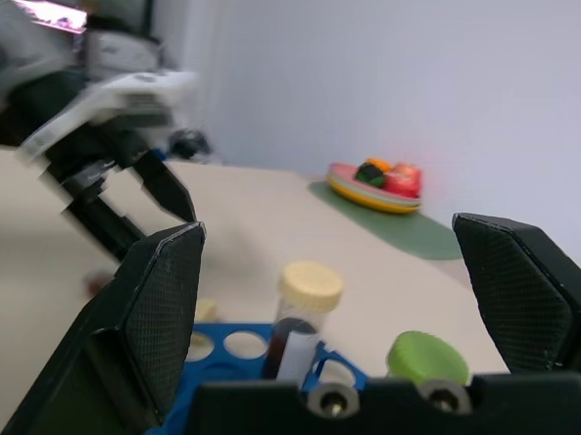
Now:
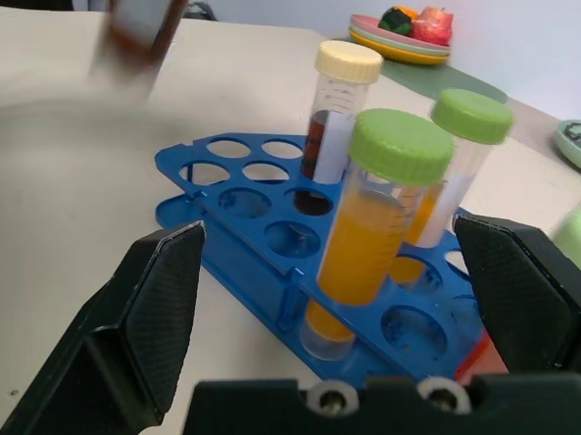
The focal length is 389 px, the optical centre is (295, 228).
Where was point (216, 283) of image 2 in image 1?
out of view
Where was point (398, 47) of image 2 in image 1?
[371, 198]
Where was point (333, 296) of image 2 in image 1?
out of view
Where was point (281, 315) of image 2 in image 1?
out of view
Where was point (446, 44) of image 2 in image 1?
[416, 196]
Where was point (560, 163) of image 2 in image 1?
hidden
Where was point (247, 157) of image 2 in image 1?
[207, 359]
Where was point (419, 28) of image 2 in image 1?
[392, 181]
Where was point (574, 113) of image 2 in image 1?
hidden
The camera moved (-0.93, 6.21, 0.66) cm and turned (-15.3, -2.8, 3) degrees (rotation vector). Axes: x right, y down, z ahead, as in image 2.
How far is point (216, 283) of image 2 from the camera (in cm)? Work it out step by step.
Match in image 1: out of view, so can't triangulate
Depth ≈ 21.3 cm
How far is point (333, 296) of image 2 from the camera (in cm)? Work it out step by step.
Match in image 1: out of view, so can't triangulate
Depth ≈ 16.3 cm
